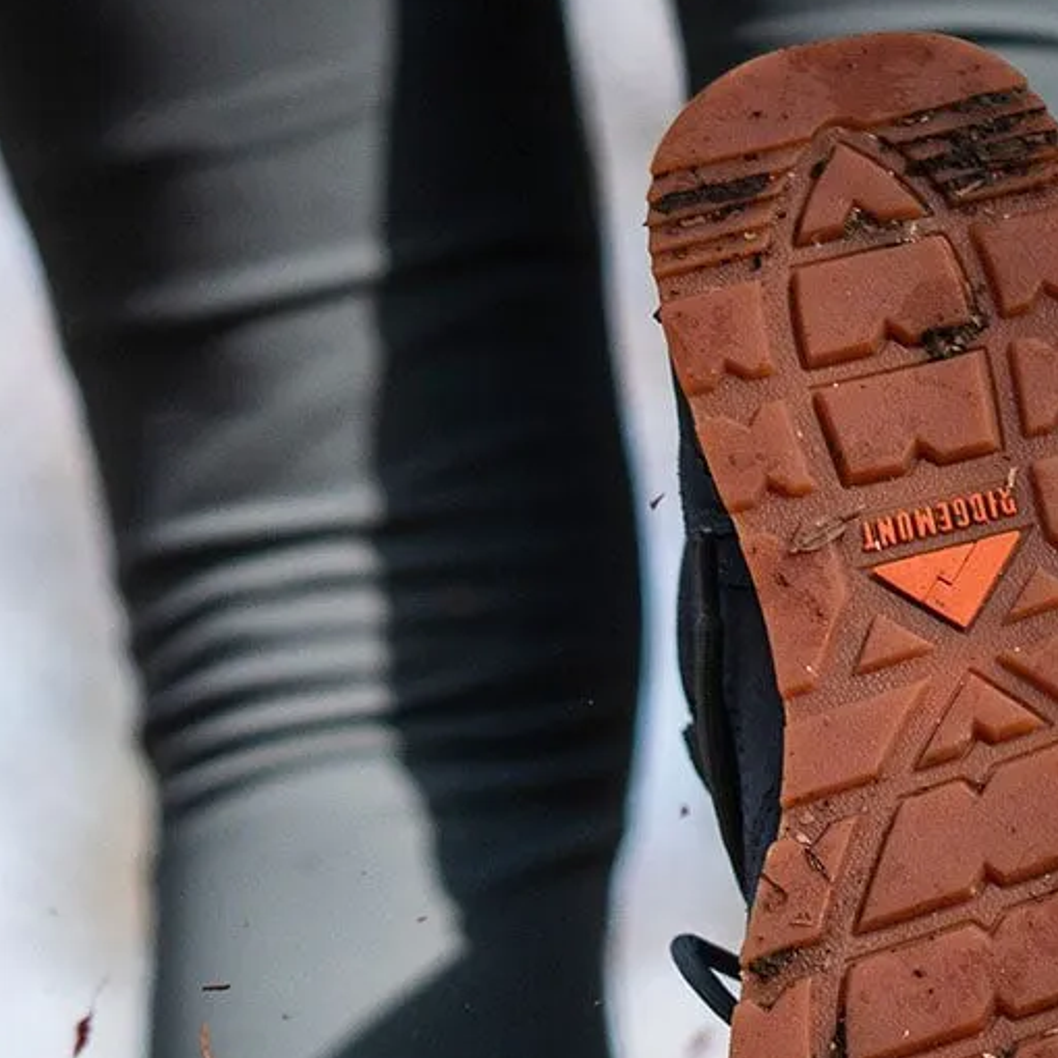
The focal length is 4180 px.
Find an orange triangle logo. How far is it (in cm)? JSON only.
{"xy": [953, 575], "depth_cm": 79.4}
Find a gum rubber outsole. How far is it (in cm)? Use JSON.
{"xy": [969, 810], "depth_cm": 77.9}
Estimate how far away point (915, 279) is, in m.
0.809
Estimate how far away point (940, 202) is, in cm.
81.4
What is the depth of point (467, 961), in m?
0.846
